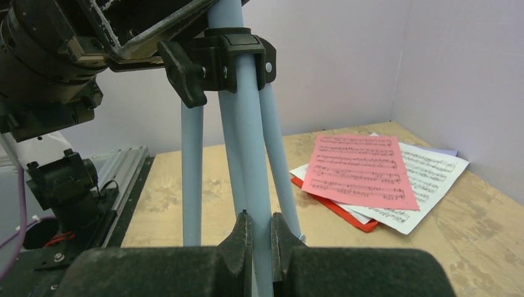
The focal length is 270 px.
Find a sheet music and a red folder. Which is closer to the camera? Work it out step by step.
Sheet music: at (357, 170), depth ~ 59.3 cm
Red folder: at (344, 215), depth ~ 47.7 cm
Comparison: 47.7 < 59.3
Answer: red folder
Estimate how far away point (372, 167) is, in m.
0.598
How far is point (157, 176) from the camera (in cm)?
63.9
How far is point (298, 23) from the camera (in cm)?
66.3
